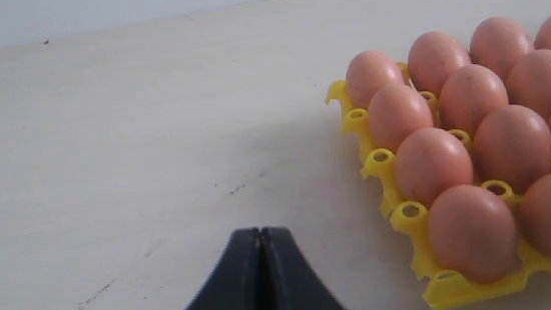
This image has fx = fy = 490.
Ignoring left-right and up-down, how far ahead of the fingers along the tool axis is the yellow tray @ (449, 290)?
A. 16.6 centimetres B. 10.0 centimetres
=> B
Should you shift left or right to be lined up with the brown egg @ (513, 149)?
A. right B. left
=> A
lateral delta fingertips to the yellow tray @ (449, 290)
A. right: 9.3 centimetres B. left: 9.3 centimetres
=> A
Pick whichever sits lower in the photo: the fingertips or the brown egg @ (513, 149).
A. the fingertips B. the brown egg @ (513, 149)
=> A
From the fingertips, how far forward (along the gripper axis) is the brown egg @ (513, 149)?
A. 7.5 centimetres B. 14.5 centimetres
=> B
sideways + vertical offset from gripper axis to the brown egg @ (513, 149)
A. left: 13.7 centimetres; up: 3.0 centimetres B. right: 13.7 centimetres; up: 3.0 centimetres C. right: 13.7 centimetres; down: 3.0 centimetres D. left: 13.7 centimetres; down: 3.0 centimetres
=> C
